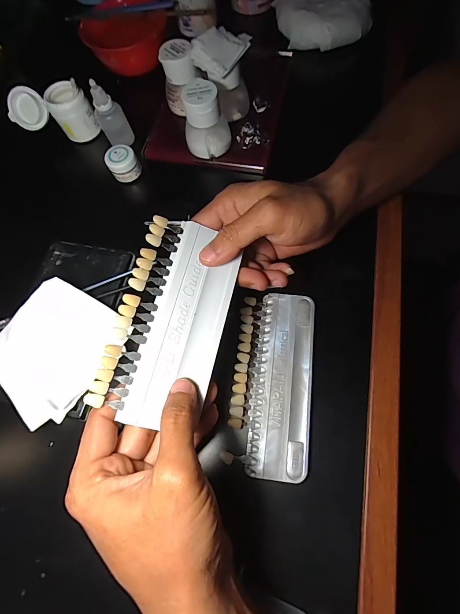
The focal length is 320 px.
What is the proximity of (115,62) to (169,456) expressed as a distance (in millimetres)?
453

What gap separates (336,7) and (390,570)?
56.9cm

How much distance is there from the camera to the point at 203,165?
1.175 feet

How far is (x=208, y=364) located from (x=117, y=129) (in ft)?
0.993

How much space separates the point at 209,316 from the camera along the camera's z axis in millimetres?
241

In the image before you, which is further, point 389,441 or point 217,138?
point 217,138

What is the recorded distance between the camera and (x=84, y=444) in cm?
20.2

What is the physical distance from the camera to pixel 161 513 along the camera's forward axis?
0.549ft

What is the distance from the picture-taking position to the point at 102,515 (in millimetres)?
179

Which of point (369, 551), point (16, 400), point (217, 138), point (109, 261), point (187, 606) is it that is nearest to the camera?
point (187, 606)

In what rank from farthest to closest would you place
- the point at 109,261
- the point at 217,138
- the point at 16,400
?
the point at 217,138 > the point at 109,261 > the point at 16,400

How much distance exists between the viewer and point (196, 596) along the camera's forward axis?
16.5 cm

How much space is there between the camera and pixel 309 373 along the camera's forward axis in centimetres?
27.3

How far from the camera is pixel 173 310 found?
9.22 inches

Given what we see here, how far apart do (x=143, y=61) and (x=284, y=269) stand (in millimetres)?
332

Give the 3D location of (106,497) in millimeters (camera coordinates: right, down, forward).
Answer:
(-66, 103, 184)

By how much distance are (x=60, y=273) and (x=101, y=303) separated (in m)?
0.062

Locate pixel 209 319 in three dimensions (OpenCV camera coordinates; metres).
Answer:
(-0.015, 0.009, 0.241)

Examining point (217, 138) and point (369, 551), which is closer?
point (369, 551)

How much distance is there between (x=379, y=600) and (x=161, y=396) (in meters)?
0.199

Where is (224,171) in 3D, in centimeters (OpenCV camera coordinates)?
(-0.5, -15.6, 35.8)

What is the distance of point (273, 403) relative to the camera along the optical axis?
0.264 m
